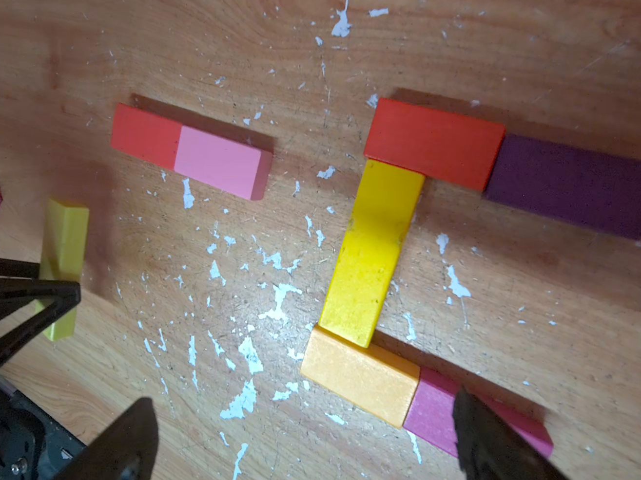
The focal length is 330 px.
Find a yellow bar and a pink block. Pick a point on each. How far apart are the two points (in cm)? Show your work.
Yellow bar: at (389, 190), depth ≈ 16.6 cm
Pink block: at (226, 164), depth ≈ 19.9 cm
Difference across the image ≈ 9.2 cm
Depth difference = 19.9 - 16.6 = 3.3 cm
Distance = √(difference across the image² + depth difference²) = √(9.2² + 3.3²) = 9.8 cm
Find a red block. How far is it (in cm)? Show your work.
Location: (447, 145)
Edges: (371, 124), (495, 159)
Span in pixels = √((495 - 371)² + (159 - 124)²) = 129 px
Real span ≈ 5.9 cm
Distance from the camera = focal length · real span / span in pixels = 330 · 5.9 / 129 = 15.1 cm
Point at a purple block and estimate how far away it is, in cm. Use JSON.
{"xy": [596, 190], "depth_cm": 13.6}
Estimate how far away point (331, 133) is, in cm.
19.0
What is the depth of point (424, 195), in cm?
17.4
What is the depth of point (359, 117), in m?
0.184
